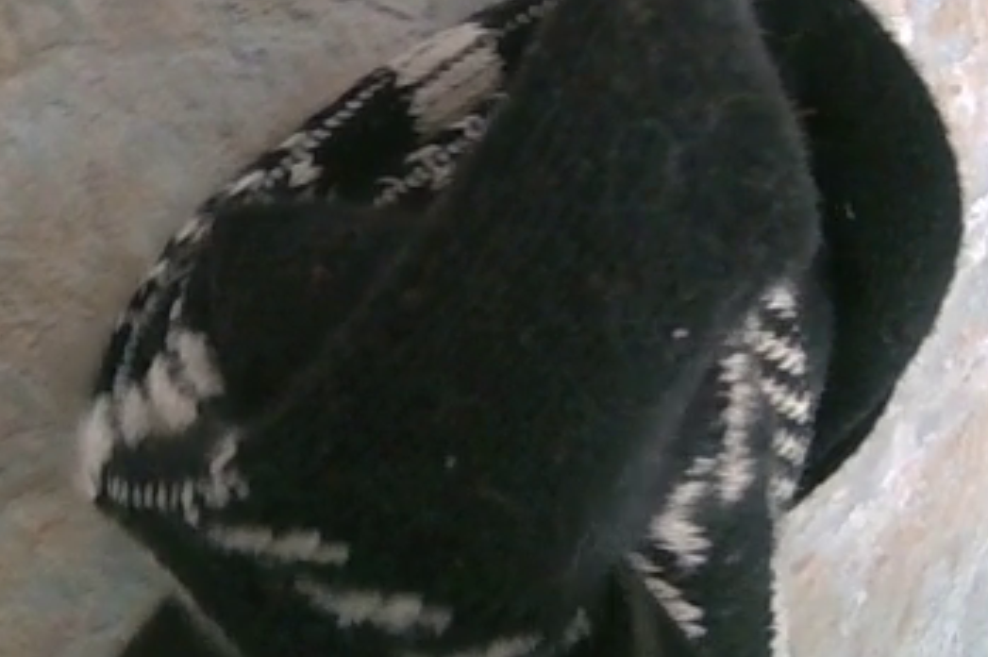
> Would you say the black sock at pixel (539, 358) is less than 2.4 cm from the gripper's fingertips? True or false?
false
